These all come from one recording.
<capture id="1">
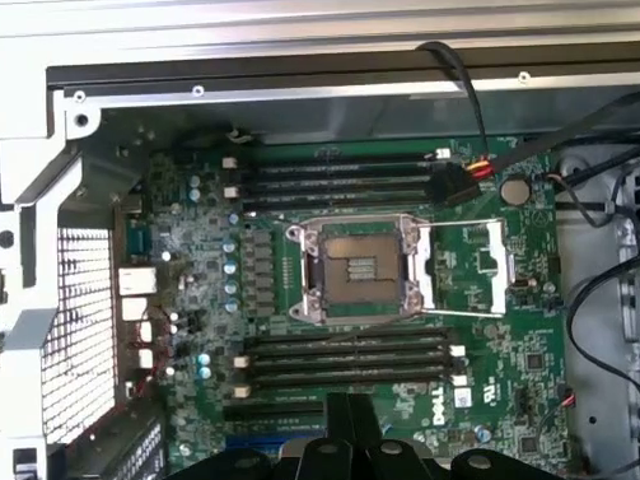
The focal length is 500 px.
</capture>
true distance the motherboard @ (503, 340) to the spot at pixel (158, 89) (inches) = 11.2
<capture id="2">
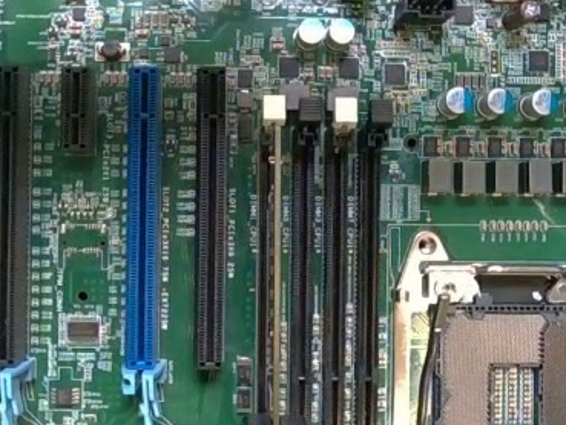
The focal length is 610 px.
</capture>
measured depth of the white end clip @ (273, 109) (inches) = 6.8
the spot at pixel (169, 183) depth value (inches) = 7.4
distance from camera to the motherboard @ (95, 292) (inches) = 7.3
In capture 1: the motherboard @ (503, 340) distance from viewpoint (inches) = 14.2
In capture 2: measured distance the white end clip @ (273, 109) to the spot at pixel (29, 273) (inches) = 3.6
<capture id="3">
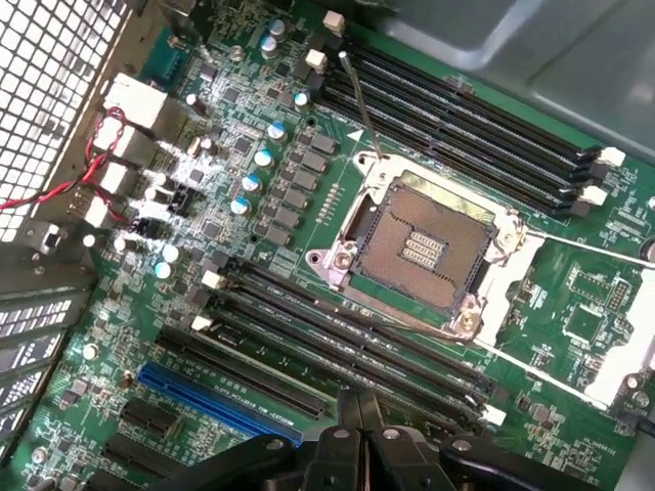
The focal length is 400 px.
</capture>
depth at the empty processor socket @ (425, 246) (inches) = 8.2
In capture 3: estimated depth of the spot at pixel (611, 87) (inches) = 6.7
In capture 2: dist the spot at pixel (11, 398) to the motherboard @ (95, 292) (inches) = 1.5
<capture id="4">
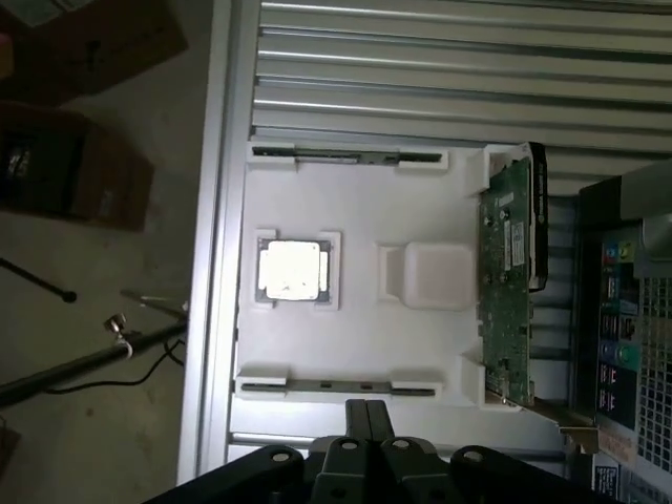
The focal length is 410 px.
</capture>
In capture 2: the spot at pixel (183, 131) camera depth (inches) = 7.4
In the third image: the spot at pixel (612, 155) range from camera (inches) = 7.4
